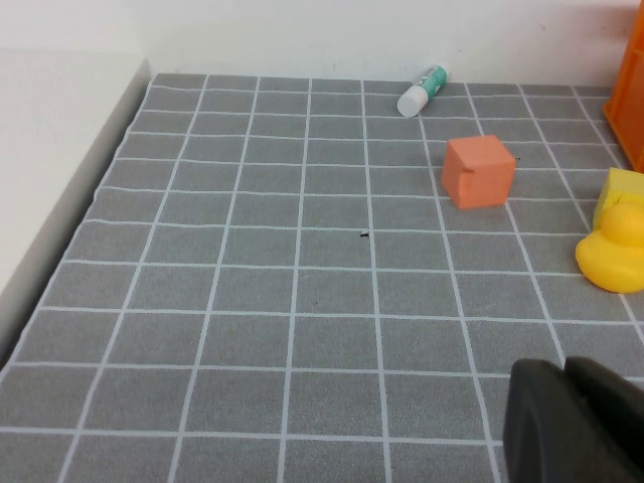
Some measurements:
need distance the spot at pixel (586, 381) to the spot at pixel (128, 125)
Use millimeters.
About 529 mm
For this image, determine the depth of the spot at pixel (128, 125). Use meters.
About 0.562 m
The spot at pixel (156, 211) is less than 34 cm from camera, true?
Nope
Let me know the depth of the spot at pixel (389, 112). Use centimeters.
About 56.6 cm
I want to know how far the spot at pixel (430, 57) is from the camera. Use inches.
About 23.7 in
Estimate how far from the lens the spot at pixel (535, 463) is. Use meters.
About 0.092 m
